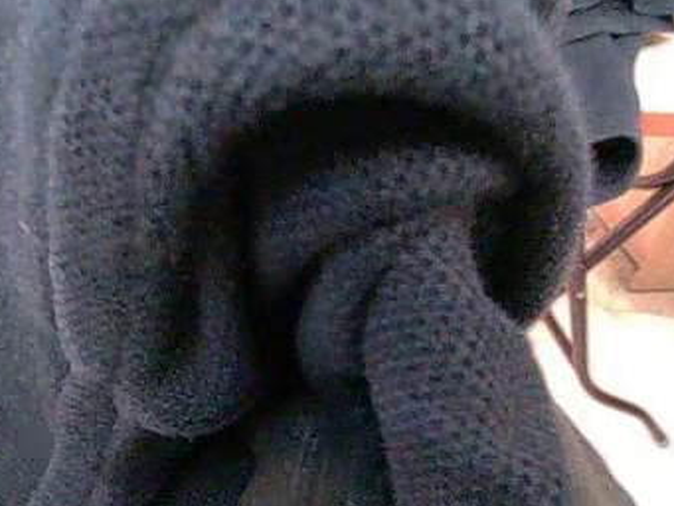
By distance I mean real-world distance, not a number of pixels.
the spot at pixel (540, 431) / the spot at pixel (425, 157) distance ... 2 centimeters
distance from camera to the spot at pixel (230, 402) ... 7 centimeters
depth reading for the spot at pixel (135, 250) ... 6 centimeters
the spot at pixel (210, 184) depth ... 6 centimeters
